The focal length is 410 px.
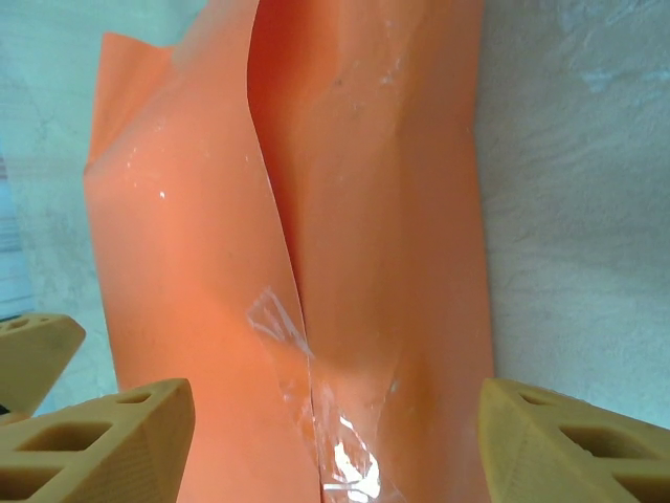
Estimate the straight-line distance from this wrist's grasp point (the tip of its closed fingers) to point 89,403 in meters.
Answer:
0.050

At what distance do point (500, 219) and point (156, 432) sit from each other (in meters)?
0.113

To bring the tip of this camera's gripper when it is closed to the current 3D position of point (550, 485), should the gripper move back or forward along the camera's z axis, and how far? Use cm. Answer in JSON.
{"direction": "back", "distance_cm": 2.9}

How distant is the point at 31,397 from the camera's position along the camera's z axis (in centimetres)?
22.6

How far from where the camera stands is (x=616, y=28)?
4.16 inches

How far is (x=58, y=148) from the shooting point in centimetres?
40.8

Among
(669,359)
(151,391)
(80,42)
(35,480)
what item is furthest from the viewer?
(80,42)

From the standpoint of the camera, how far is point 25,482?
0.198ft

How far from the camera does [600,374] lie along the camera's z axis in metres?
0.122

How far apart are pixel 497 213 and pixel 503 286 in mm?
24

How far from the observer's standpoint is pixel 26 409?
0.226 m

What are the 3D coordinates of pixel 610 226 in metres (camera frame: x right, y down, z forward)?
(0.077, -0.006, 0.114)

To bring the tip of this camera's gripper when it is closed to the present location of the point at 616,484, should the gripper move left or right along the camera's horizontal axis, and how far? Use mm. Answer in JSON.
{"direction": "right", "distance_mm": 37}

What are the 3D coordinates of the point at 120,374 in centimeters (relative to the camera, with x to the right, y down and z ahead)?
(-9.3, 5.5, 18.1)

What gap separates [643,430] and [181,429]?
0.287 feet

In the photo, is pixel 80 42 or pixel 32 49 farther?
pixel 32 49

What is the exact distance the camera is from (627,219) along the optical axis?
0.364 feet

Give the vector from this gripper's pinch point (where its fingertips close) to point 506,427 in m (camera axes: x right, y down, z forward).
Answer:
(0.033, 0.001, -0.014)

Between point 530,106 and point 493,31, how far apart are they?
0.026 meters

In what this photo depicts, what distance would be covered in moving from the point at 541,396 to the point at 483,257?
5.8cm

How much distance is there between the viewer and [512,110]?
0.125 metres

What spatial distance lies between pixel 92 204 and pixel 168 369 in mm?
75

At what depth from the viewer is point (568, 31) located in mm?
112

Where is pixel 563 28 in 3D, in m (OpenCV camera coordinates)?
(0.064, -0.061, 0.113)

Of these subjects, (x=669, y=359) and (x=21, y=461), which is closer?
(x=21, y=461)

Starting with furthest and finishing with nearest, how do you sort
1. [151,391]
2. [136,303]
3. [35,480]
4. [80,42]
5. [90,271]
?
[90,271] → [80,42] → [136,303] → [151,391] → [35,480]

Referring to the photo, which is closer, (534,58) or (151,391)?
(151,391)
